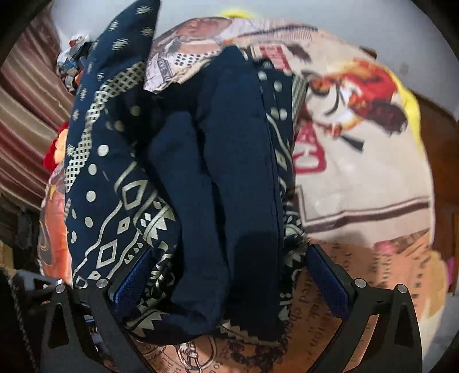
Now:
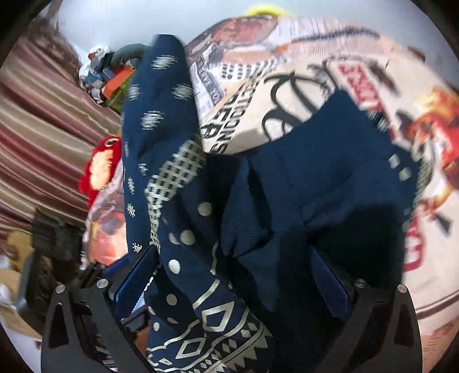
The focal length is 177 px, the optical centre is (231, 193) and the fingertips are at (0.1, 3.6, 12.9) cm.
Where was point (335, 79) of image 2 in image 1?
[253, 54]
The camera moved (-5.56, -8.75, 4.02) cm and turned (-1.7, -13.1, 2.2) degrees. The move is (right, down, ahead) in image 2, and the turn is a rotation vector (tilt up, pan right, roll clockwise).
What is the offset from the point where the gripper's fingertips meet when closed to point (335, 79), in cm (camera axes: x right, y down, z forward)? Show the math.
Match in image 1: (253, 54)
Lens distortion: too large to triangulate
Depth by eye ≈ 15.5 cm
Right of the camera ≈ 12.8 cm
Down from the camera ≈ -14.0 cm
Offset = (right, down, depth) - fingertips = (12.8, -14.0, 15.5) - (0.1, 3.6, 12.9) = (12.7, -17.6, 2.6) cm
Is that point where the fingertips would close? no
